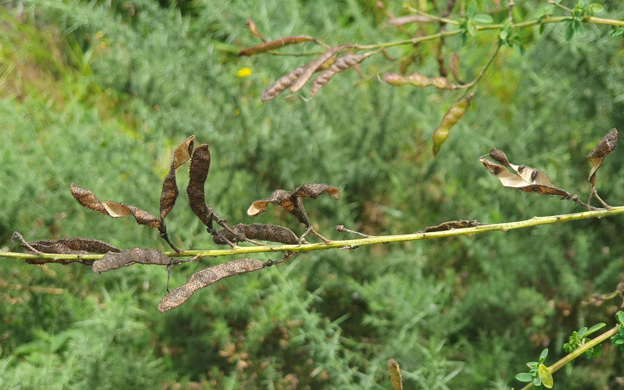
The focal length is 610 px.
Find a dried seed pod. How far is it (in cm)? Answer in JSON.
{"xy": [208, 281], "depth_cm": 12.3}
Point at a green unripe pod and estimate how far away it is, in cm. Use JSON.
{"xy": [449, 122], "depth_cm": 18.0}
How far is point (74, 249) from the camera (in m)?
0.13
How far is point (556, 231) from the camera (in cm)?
23.9
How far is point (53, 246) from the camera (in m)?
0.13
